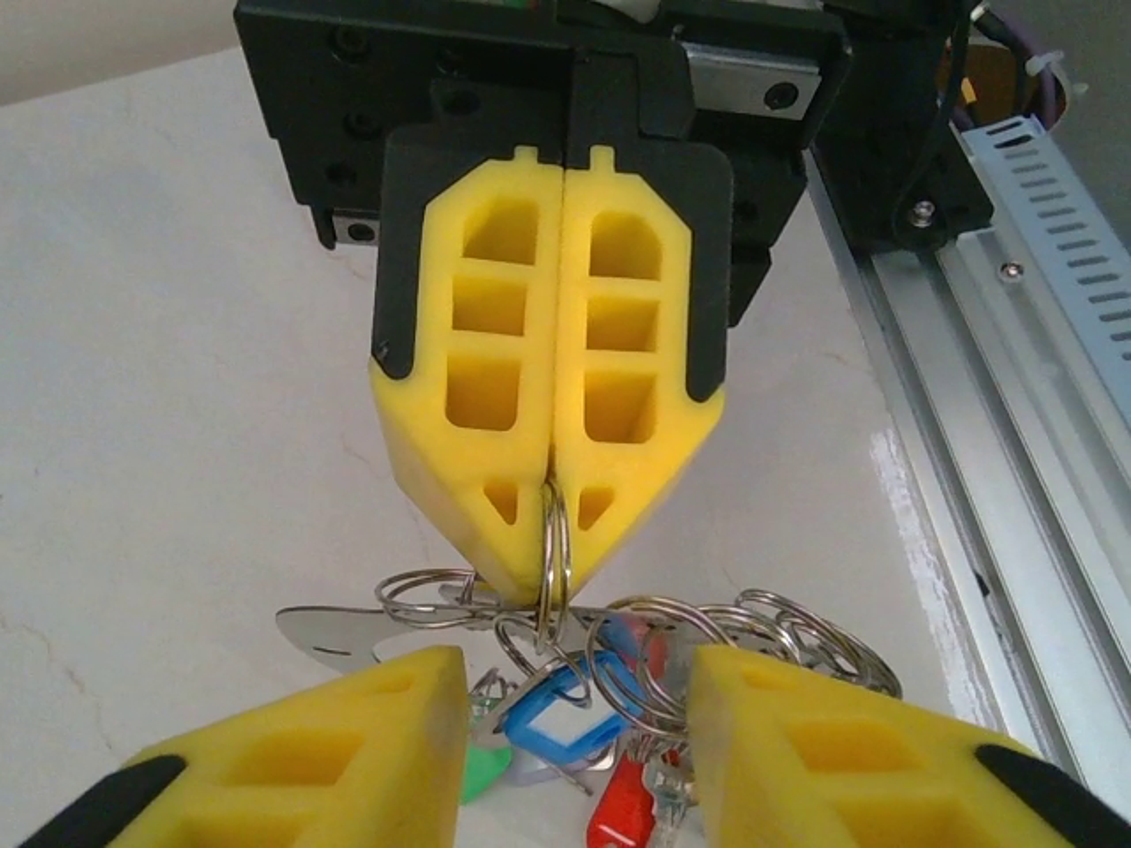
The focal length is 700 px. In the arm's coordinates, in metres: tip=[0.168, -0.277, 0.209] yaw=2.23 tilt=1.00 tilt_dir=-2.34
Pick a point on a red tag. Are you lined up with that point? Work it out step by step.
Red tag: at (622, 804)
Where the gripper would land if lowered straight down: (689, 778)
Gap right in the image ≈ -0.022 m
Gap up in the image ≈ -0.009 m
Image right, in the arm's axes = (cos(yaw), sin(yaw)) = (cos(2.23), sin(2.23)) = (-0.612, 0.790)
Image up, in the arm's axes = (-sin(yaw), cos(yaw)) = (-0.790, -0.612)
Move = gap right × image right + gap up × image up = -0.022 × (-0.612, 0.790) + (-0.009) × (-0.790, -0.612) = (0.021, -0.012) m
Goal = tip + move = (0.168, -0.277) + (0.021, -0.012) = (0.189, -0.289) m
Length of the move = √(0.021² + (-0.012)²) = 0.024 m
Lined up (within 0.02 m)? 0.024 ≥ 0.02, so no
